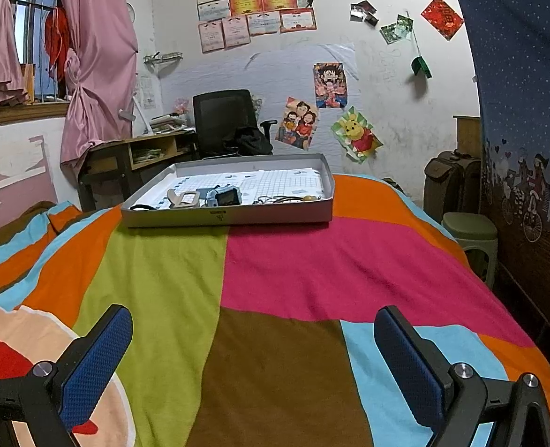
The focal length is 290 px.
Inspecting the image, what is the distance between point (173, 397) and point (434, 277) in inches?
13.14

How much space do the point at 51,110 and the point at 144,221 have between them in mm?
1214

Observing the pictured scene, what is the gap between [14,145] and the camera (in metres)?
0.82

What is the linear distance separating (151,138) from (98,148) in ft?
1.15

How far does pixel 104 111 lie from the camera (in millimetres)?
1427

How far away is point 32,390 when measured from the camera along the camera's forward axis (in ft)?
0.15

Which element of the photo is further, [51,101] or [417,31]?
[417,31]

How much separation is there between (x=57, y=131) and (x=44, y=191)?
32.2 centimetres

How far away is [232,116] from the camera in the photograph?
78.72 inches

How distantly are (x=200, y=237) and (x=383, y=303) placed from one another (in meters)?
0.27

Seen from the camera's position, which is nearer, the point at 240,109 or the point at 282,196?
the point at 282,196

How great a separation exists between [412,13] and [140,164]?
235.2 centimetres

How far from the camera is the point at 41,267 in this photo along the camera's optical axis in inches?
17.48

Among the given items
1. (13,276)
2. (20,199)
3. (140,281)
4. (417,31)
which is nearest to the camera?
(140,281)

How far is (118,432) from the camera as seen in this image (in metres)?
0.17

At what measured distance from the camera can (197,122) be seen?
1.94m

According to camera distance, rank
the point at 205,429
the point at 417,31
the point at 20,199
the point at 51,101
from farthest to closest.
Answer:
the point at 417,31, the point at 51,101, the point at 20,199, the point at 205,429

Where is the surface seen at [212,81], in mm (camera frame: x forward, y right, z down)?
(2101, -492, -1159)

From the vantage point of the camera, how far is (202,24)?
1928mm

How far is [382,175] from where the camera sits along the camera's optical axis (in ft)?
7.22

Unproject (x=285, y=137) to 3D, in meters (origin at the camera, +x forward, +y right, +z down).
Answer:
(2.206, 0.088, -0.680)

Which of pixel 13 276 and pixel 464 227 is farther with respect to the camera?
pixel 464 227

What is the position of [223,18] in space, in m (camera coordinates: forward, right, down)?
(1.902, -0.385, -1.687)
